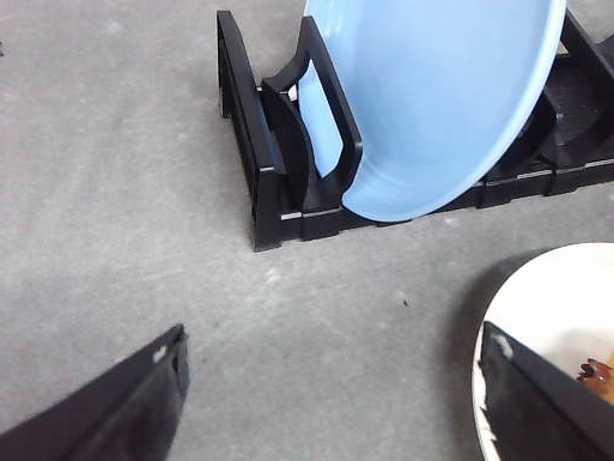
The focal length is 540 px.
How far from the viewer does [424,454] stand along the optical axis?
281mm

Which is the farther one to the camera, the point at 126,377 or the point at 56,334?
the point at 56,334

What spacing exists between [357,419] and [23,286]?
0.193 m

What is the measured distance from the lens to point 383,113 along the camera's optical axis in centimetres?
33.3

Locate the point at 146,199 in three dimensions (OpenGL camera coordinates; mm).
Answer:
(-99, 19, -342)

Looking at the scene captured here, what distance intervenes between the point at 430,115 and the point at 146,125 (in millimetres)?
191

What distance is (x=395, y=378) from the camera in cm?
30.0

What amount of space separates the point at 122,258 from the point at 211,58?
0.175 meters

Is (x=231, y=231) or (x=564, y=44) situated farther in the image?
(x=564, y=44)

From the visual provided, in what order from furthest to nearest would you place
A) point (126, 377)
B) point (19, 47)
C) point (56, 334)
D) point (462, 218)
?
1. point (19, 47)
2. point (462, 218)
3. point (56, 334)
4. point (126, 377)

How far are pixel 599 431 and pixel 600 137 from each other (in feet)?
1.026

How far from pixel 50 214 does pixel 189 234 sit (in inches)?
3.16

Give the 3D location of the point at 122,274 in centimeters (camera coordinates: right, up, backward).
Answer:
(-10.4, -2.5, -31.5)

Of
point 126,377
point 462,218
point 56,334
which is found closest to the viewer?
point 126,377

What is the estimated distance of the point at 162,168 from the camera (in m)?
0.355

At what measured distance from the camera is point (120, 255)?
32.0cm

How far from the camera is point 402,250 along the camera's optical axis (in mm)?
342

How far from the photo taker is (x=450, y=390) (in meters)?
0.299

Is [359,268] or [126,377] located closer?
[126,377]

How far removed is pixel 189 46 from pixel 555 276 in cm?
30.7

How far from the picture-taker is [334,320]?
31.4 cm

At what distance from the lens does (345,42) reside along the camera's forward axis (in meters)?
0.360

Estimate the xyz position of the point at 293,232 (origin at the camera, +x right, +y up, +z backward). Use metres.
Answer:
(-0.008, -0.001, -0.332)
